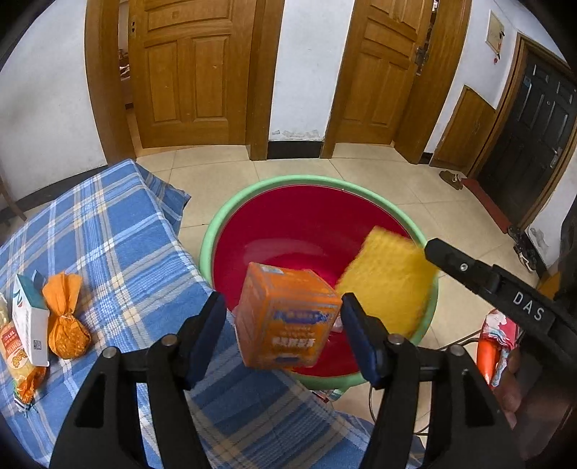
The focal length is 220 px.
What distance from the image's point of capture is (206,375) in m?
0.12

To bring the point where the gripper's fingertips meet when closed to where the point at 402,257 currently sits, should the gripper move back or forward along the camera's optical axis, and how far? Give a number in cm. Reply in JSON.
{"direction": "forward", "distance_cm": 3.2}

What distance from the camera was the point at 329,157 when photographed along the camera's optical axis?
1.40m

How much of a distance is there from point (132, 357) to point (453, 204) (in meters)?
1.89

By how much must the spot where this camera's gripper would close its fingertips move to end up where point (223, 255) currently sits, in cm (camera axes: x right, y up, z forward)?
(-6.6, 1.7, 9.9)

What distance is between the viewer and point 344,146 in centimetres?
157.5

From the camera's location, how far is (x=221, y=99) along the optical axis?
3.677 feet

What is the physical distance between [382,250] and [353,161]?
142.8cm

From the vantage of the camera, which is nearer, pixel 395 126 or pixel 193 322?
pixel 193 322

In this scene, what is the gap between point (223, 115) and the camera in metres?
1.21

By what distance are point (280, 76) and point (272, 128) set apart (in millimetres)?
317

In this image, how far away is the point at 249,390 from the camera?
4.46 inches

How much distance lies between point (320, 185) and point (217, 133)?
128.7cm

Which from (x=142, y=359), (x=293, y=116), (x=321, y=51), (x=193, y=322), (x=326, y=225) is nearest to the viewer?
(x=142, y=359)

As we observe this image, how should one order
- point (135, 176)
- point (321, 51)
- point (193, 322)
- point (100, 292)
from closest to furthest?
point (193, 322)
point (100, 292)
point (135, 176)
point (321, 51)

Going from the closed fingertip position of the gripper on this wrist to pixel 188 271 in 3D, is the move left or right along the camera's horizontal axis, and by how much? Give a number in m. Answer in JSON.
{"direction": "left", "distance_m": 0.077}

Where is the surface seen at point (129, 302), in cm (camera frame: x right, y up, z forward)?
(-12.1, -4.9, 13.6)

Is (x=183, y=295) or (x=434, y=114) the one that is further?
(x=434, y=114)

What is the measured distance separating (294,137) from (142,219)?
1.22m

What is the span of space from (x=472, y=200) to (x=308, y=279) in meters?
2.20

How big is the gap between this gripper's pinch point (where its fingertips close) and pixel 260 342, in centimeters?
4.0

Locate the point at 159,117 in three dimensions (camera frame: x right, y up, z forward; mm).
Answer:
(-838, 802, 1131)

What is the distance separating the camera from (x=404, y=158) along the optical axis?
1671mm

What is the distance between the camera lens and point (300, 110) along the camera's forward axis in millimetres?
1098

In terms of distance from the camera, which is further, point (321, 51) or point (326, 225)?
point (321, 51)

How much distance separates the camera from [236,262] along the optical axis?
0.27 m

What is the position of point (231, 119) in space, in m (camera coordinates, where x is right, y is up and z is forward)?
(-0.343, 0.752, 1.233)
